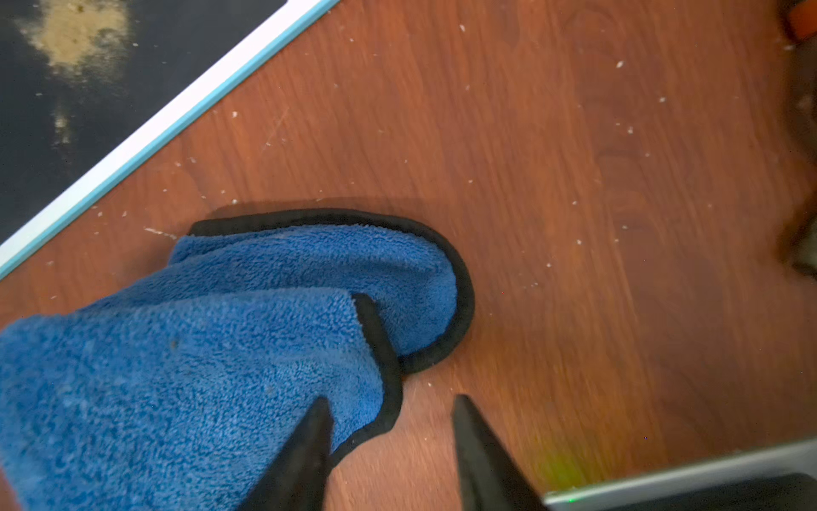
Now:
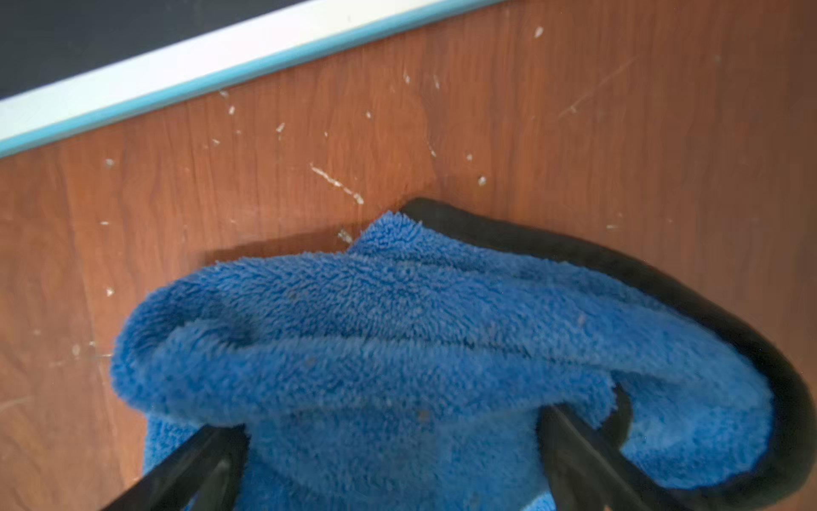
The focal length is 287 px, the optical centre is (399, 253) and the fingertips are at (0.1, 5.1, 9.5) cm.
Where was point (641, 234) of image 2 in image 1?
[338, 197]
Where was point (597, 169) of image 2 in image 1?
[295, 170]
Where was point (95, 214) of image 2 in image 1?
[48, 294]
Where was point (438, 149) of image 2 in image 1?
[205, 194]
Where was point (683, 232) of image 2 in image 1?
[364, 185]
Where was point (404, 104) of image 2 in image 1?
[181, 177]
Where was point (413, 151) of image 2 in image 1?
[193, 200]
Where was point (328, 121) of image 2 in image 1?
[146, 201]
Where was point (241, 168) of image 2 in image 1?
[111, 243]
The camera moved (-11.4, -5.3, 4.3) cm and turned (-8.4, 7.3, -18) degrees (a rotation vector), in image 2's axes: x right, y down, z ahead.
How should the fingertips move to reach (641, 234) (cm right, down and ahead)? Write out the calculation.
Match in image 1: (338, 197)
Lens distortion: small
Corrected for the turn = (338, 197) rotated by (8.4, -7.3, 18) degrees = (324, 126)
Parallax in x = 324 - 641 = -317 px
Pixels from centre = 324 - 399 = -75 px
Depth = (focal length · move right - pixels from centre · move ahead) / parallax = (287 · (-11.4) - (-75) · 4.3) / (-317) = (-3271.8 - (-322.5)) / (-317) = -2949.3 / (-317) = 9.3 cm
Right of the camera = (x - centre x) · depth / focal length = (641 - 399) · 9.3 / 287 = 7.8 cm
Down from the camera = (y - centre y) · depth / focal length = (234 - 253) · 9.3 / 287 = -0.6 cm
From the fingertips = (right, down, depth) - fingertips = (7.8, -0.6, 9.3) - (0.1, 5.1, 9.5) = (7.7, -5.7, -0.2) cm
Between the fingers? no
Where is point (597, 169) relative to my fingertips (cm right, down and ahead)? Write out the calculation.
Match in image 1: (295, 170)
Lens distortion: small
Corrected for the turn = (295, 170) rotated by (8.4, -7.3, 18) degrees = (286, 78)
Parallax in x = 286 - 597 = -311 px
Pixels from centre = 286 - 399 = -113 px
Depth = (focal length · move right - pixels from centre · move ahead) / parallax = (287 · (-11.4) - (-113) · 4.3) / (-311) = (-3271.8 - (-485.9)) / (-311) = -2785.9 / (-311) = 9.0 cm
Right of the camera = (x - centre x) · depth / focal length = (597 - 399) · 9.0 / 287 = 6.2 cm
Down from the camera = (y - centre y) · depth / focal length = (169 - 253) · 9.0 / 287 = -2.6 cm
From the fingertips = (right, down, depth) - fingertips = (6.2, -2.6, 9.0) - (0.1, 5.1, 9.5) = (6.1, -7.7, -0.5) cm
Between the fingers? no
